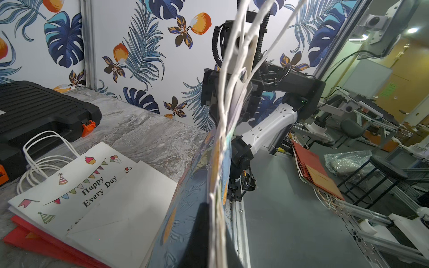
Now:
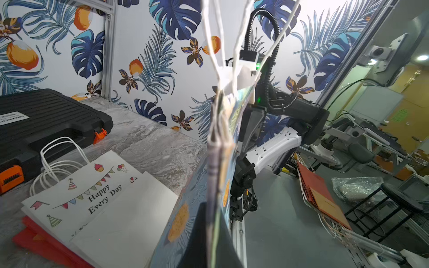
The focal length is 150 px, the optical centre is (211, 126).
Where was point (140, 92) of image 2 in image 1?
[128, 80]
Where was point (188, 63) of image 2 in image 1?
[177, 45]
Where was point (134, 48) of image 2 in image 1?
[117, 31]
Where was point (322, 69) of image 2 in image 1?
[317, 43]
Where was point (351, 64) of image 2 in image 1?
[346, 36]
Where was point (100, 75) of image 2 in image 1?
[83, 64]
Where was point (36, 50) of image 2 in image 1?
[3, 37]
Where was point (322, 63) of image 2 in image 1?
[316, 37]
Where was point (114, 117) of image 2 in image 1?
[103, 108]
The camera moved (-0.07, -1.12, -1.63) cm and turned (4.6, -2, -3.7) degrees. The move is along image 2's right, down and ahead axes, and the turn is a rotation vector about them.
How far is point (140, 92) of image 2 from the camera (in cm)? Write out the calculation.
Same point in image 1: (128, 80)
Lens distortion: small
Corrected for the turn = (128, 80) rotated by (-4.6, 2, 3.7) degrees = (139, 89)
Parallax in y = 89 - 92 = -3 px, too small to triangulate
Depth by eye ~ 83.6 cm
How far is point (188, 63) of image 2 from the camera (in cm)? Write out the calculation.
Same point in image 1: (177, 45)
Lens distortion: small, but non-square pixels can throw off triangulation
Depth by eye ~ 72.9 cm
